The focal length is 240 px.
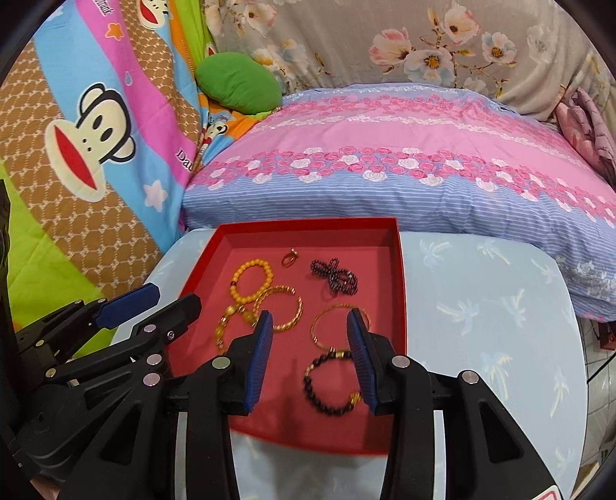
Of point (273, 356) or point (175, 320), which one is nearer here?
point (175, 320)

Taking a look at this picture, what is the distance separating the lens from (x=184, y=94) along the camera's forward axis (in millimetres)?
474

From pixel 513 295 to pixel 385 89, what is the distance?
2.917 ft

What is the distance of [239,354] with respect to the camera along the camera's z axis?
8.4 cm

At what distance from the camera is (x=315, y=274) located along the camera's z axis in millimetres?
288

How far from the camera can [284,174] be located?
39.7 centimetres

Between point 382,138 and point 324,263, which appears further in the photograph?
point 382,138

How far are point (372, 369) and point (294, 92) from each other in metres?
1.121

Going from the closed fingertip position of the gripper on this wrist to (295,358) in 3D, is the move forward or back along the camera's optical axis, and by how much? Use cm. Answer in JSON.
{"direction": "forward", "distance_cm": 9.4}

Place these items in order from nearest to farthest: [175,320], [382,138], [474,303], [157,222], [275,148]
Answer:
[175,320]
[474,303]
[157,222]
[382,138]
[275,148]

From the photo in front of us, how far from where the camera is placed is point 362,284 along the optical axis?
0.265 m

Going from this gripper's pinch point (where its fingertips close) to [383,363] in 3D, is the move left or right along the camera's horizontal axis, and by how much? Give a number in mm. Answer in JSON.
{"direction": "right", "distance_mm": 26}

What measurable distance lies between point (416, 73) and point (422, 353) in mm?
1034

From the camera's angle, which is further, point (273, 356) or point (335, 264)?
point (335, 264)

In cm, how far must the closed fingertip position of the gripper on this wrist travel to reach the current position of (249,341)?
4.5

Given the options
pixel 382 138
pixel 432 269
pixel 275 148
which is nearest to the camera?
pixel 432 269

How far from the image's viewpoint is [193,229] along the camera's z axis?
48.1 cm

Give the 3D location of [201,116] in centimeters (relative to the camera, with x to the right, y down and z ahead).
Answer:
(-30.9, -40.8, 54.6)

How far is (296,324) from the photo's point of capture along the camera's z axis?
0.249 meters

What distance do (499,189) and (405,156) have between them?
17.8cm

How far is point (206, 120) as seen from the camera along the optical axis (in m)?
0.567

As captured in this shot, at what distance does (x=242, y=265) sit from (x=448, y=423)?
0.297m

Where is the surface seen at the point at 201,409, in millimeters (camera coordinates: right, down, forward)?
(-31, 43, 53)

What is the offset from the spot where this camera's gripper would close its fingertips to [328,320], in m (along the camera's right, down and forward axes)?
(0.020, 0.029, 0.115)

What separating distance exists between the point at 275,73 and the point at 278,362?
104.3cm

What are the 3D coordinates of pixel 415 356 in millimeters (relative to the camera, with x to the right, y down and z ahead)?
(101, 92, 197)

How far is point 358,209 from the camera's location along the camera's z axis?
1.131ft
